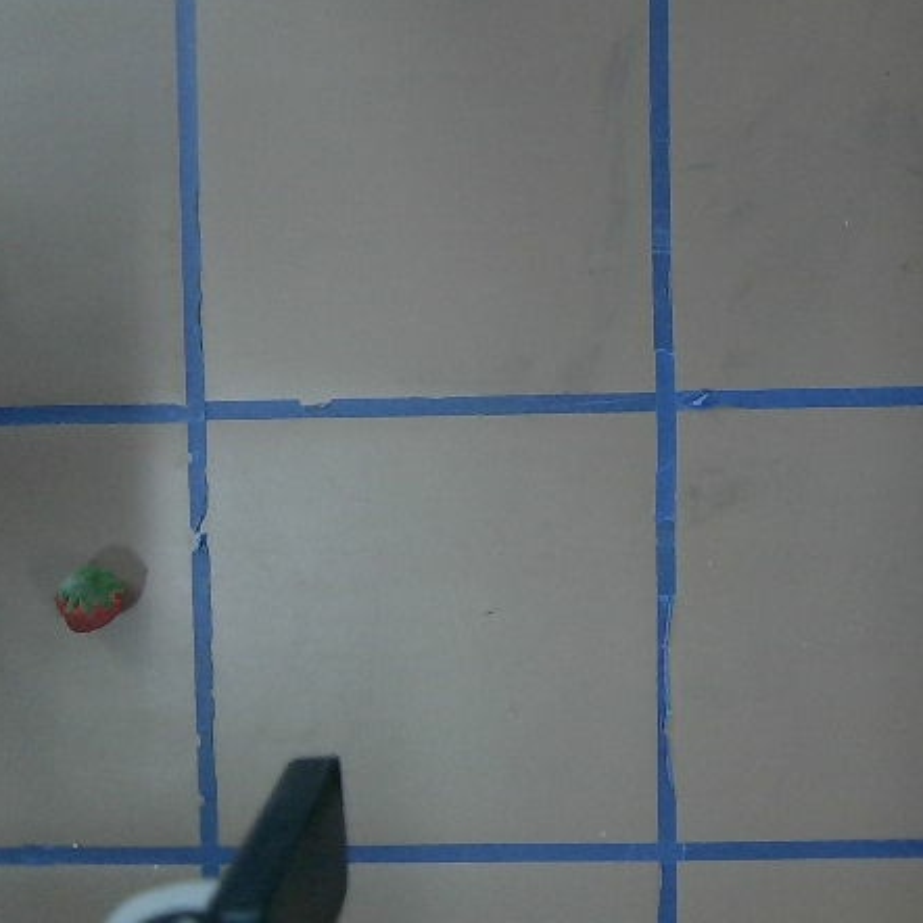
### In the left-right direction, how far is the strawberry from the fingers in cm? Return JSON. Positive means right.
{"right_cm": -24.8}

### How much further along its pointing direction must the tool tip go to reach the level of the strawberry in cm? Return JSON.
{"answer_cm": 31.6}

